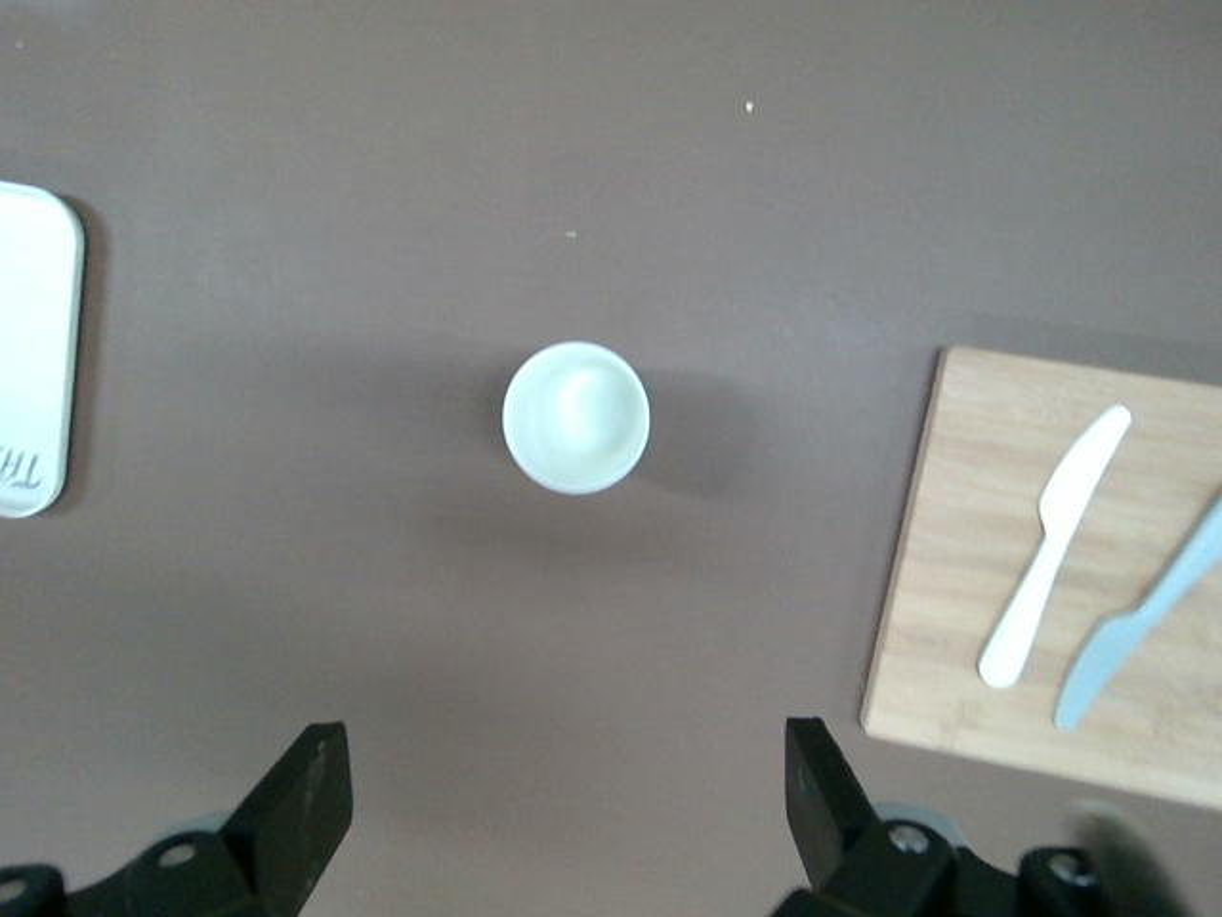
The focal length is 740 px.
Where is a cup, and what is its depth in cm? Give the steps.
Position in the image: (575, 419)
Edge pixels: (575, 342), (575, 493)
Span in pixels = 493 − 342 = 151 px
Actual span ≈ 7.8 cm
Distance from the camera = focal length × actual span ÷ span in pixels = 740 × 7.8 ÷ 151 = 38.2 cm
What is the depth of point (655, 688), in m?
0.475
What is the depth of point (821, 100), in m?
0.424
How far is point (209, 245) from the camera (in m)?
0.477
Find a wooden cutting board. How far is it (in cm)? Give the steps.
Position in the image: (1007, 415)
Edge pixels: (1039, 771), (1123, 373)
Span in pixels = √((1123 − 1039)² + (771 − 373)²) = 407 px
Actual span ≈ 23.9 cm
Distance from the camera = focal length × actual span ÷ span in pixels = 740 × 23.9 ÷ 407 = 43.5 cm
